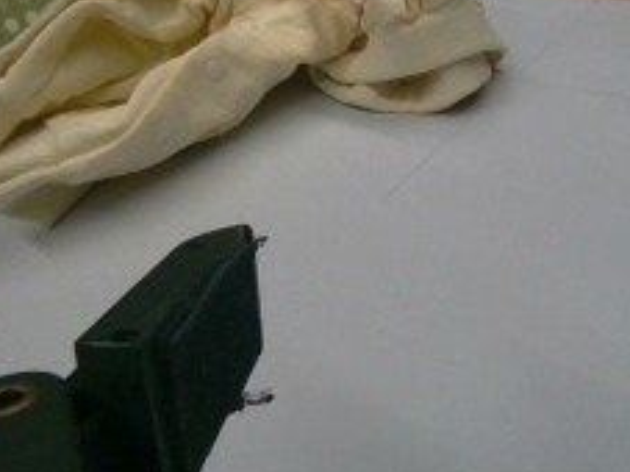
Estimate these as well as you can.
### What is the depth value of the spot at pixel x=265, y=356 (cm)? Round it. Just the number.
21

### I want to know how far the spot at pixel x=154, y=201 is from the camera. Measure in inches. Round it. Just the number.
12

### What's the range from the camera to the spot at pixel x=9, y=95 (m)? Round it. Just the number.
0.30

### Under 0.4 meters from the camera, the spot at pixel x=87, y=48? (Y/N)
Y

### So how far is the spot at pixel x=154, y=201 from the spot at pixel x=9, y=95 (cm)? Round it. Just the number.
8

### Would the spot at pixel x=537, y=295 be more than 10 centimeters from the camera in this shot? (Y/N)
Y

